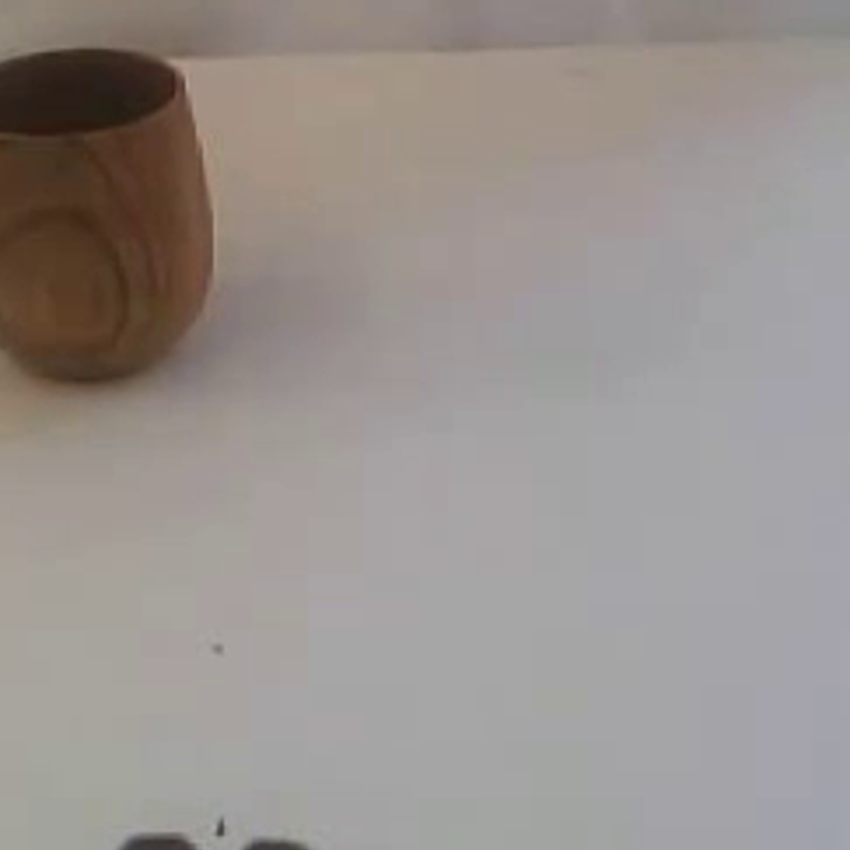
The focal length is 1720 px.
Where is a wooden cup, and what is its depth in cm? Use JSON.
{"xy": [75, 159], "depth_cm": 43.4}
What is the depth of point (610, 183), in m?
0.570
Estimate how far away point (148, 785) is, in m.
0.347
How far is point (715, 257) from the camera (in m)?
0.521
